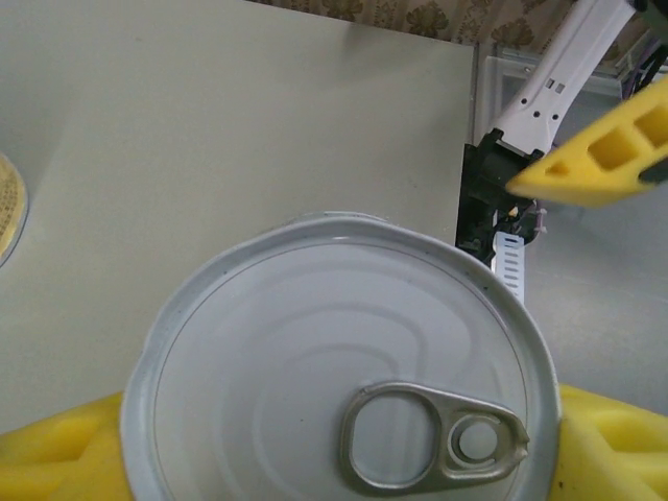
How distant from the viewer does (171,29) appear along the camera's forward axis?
193 mm

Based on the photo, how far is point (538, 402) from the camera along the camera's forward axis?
0.07 meters

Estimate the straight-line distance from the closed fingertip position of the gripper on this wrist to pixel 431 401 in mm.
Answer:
31

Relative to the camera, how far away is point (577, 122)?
63.0 centimetres

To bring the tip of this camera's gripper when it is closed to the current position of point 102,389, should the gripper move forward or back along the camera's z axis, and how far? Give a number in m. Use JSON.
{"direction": "forward", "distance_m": 0.042}

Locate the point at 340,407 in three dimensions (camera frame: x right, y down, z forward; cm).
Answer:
(0.1, 2.6, 6.8)

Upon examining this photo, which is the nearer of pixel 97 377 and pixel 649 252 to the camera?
pixel 97 377

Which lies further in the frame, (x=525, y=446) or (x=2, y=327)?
(x=2, y=327)

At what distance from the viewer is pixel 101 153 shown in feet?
0.55

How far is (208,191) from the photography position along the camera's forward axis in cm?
16.5

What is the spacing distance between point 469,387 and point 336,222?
0.118 feet

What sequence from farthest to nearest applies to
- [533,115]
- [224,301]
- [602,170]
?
1. [533,115]
2. [602,170]
3. [224,301]

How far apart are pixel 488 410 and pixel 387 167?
0.12 metres

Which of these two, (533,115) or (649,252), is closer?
(533,115)

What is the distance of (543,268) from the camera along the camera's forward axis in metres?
0.54

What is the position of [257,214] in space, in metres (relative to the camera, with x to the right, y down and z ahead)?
(-0.032, -0.015, 0.162)

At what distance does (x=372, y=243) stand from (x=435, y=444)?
0.04m

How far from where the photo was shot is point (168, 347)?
6.6cm

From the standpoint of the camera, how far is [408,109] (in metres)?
0.18

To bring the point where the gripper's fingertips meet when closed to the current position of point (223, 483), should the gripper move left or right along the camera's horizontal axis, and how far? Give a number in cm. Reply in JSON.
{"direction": "left", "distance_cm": 2.1}

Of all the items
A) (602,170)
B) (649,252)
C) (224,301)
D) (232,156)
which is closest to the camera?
(224,301)

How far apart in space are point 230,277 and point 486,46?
75.0cm

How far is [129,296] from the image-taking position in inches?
5.82

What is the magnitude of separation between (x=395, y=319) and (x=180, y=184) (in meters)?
0.13

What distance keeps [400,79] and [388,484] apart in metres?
0.17

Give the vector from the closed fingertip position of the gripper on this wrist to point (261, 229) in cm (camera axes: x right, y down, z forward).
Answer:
(-3.2, -4.3, 6.6)

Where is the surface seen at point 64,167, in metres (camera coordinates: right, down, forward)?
(-0.112, -0.034, 0.164)
